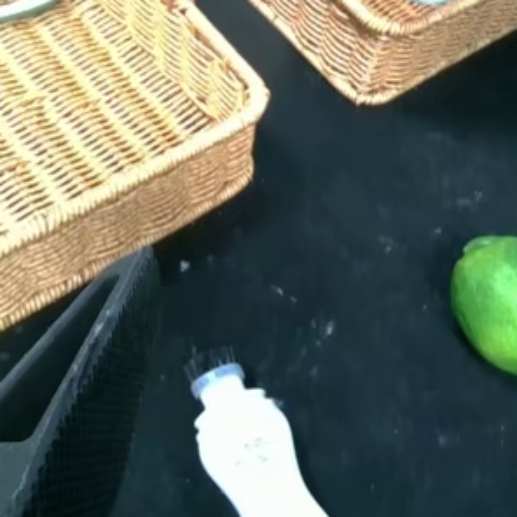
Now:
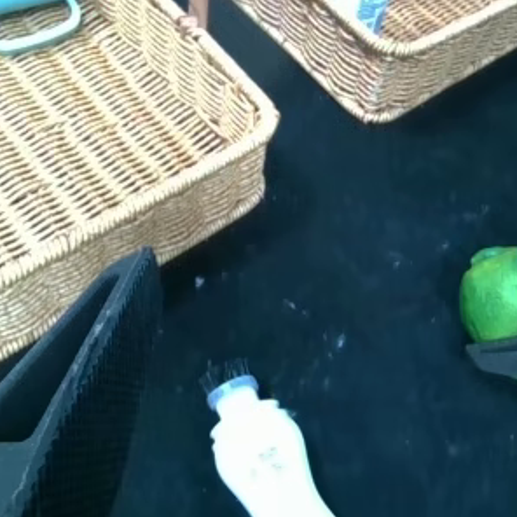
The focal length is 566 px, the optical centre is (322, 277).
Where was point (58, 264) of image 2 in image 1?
[36, 246]
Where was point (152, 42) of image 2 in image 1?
[137, 15]
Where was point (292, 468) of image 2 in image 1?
[279, 459]
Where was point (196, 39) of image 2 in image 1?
[183, 12]
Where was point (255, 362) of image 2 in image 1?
[241, 349]
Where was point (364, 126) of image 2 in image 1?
[356, 108]
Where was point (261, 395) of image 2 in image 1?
[247, 384]
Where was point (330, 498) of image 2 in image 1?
[317, 489]
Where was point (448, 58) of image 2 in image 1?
[443, 39]
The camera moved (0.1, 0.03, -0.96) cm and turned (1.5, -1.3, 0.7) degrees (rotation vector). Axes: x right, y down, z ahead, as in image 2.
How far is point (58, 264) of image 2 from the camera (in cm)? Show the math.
Same point in image 1: (36, 246)
Lens distortion: small
Corrected for the turn = (36, 246) rotated by (-1.5, 1.3, -0.7) degrees = (52, 264)
Parallax in x = 52 − 58 = -6 px, too small to triangulate
Depth ≈ 26.6 cm
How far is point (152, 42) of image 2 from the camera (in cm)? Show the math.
Same point in image 1: (137, 15)
Lens distortion: small
Corrected for the turn = (137, 15) rotated by (-1.5, 1.3, -0.7) degrees = (150, 37)
Parallax in y = 37 − 42 = -5 px, too small to triangulate
Depth ≈ 37.8 cm
